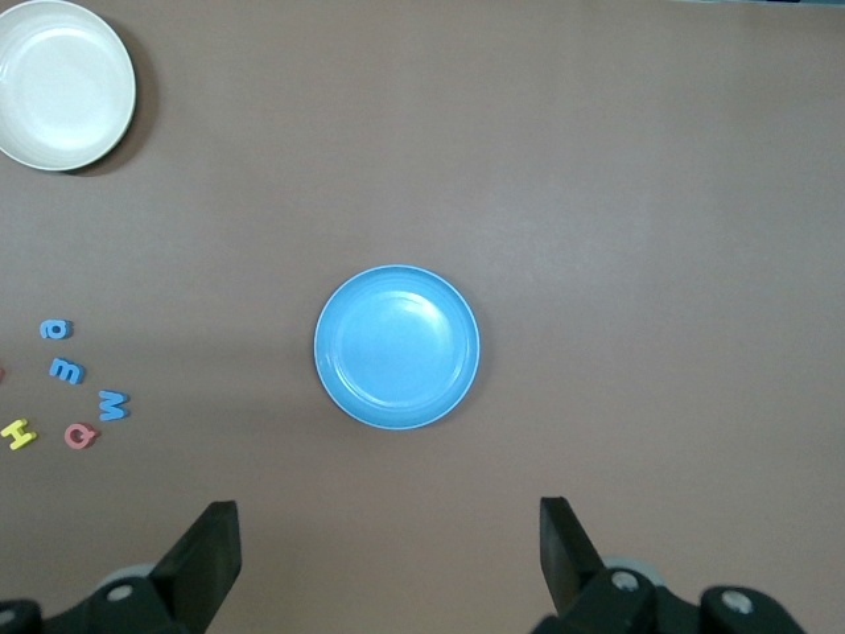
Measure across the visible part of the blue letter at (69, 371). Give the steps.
Actual size ~ 4.2 cm
Edge pixels: (51, 364), (82, 377)
Size in the image = sqrt((82 - 51)**2 + (377 - 364)**2) = 34 px
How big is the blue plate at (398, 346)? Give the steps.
Actual size ~ 19.9 cm
Edge pixels: (314, 347), (479, 347)
Size in the image = 479 - 314 = 165 px
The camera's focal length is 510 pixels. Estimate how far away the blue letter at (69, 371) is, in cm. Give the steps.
Distance from the camera = focal length * actual size / size in the image = 510 * 4.2 / 34 = 63.0 cm
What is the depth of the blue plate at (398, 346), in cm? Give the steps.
Distance from the camera = focal length * actual size / size in the image = 510 * 19.9 / 165 = 61.5 cm
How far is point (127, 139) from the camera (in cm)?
63.0
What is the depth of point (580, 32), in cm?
60.9
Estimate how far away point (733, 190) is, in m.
0.614
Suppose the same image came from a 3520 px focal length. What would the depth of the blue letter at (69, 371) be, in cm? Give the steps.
Distance from the camera = focal length * actual size / size in the image = 3520 * 4.2 / 34 = 434.8 cm
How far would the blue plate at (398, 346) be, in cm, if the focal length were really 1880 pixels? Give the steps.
Distance from the camera = focal length * actual size / size in the image = 1880 * 19.9 / 165 = 226.7 cm
